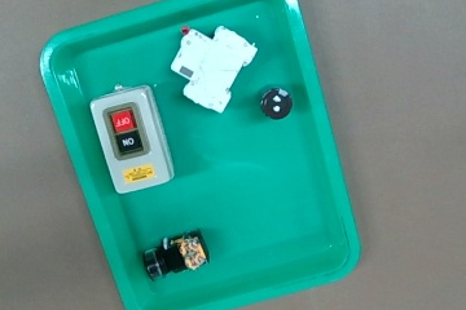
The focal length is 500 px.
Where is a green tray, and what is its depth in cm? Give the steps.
Position in the image: (319, 153)
Endpoints: (159, 1), (244, 305)
Span in pixels = √((244 - 159)² + (305 - 1)²) = 316 px
Actual span ≈ 33.2 cm
Depth = focal length × actual span / span in pixels = 500 × 33.2 / 316 = 52.5 cm
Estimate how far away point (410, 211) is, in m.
0.557
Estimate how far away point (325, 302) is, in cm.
57.7
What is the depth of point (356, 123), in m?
0.536
